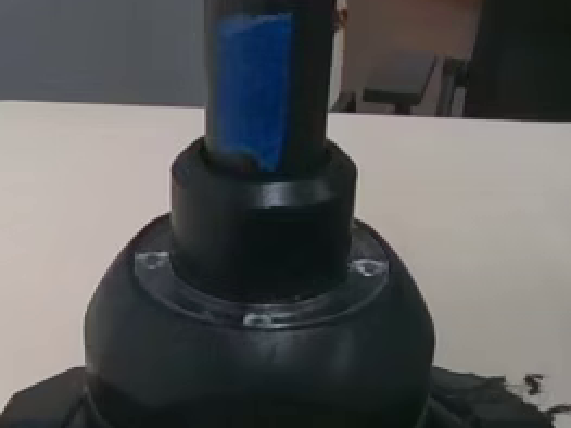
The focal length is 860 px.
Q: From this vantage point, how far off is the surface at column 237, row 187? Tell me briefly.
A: About 7.0 cm.
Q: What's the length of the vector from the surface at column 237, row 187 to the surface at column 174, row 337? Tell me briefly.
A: ~1.3 cm
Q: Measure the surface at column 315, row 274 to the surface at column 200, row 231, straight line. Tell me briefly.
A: Straight line: 1.0 cm.
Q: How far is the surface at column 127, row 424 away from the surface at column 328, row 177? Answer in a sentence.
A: They're about 2.7 cm apart.
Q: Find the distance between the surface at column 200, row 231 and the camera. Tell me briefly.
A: 7.2 cm from the camera.
